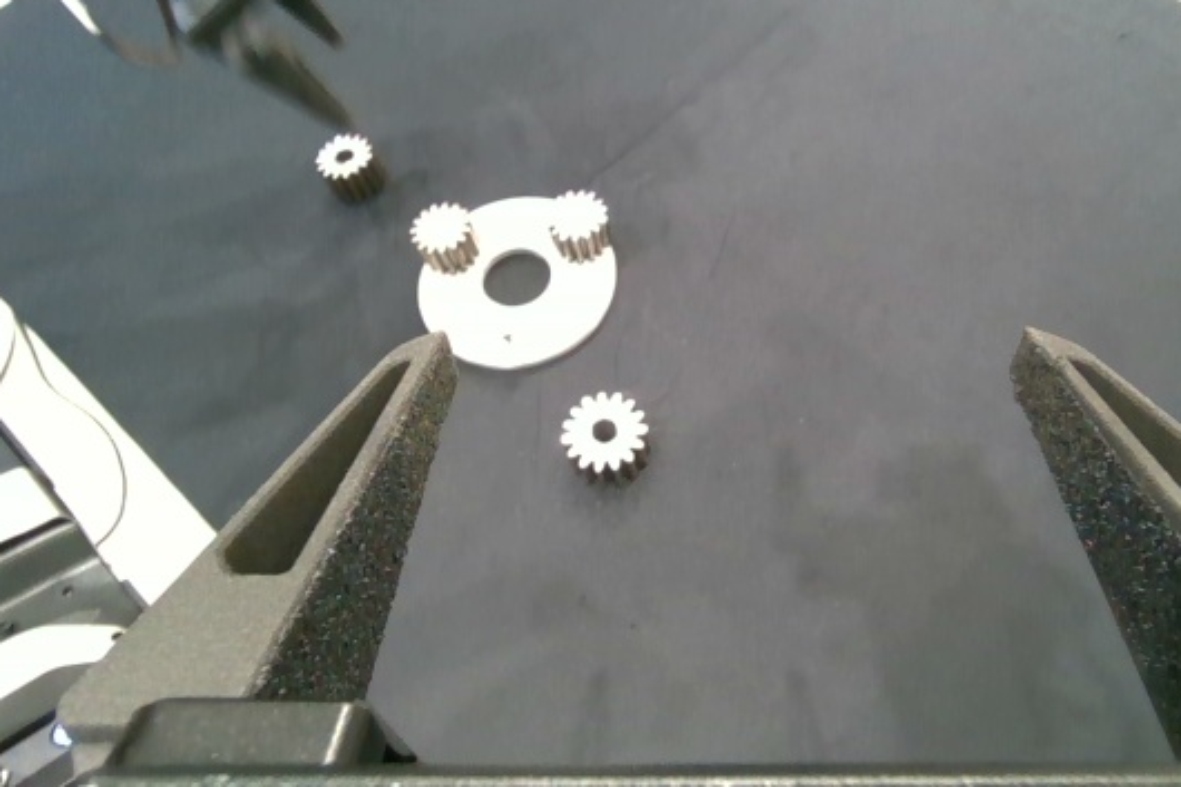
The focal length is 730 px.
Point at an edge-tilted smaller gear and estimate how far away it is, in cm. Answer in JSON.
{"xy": [348, 163], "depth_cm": 53.3}
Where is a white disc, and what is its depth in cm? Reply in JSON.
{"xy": [506, 337], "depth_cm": 48.2}
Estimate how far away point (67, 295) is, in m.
0.527
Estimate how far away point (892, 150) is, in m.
0.542
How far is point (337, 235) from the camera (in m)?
0.535
